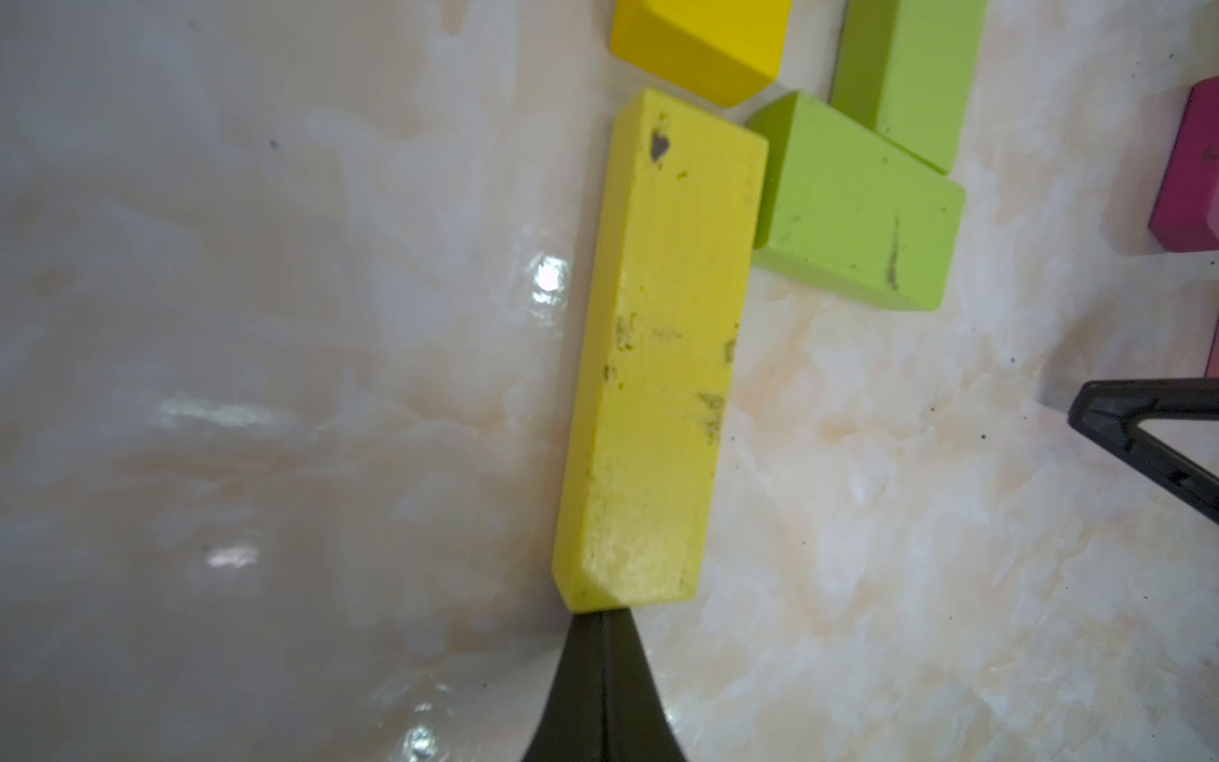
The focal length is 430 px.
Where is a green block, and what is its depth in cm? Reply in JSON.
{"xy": [908, 54], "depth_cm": 9.4}
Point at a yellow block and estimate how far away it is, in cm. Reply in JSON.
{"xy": [687, 162], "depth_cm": 7.5}
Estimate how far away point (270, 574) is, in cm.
7.3
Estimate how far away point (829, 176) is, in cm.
9.0
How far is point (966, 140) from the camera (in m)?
0.128
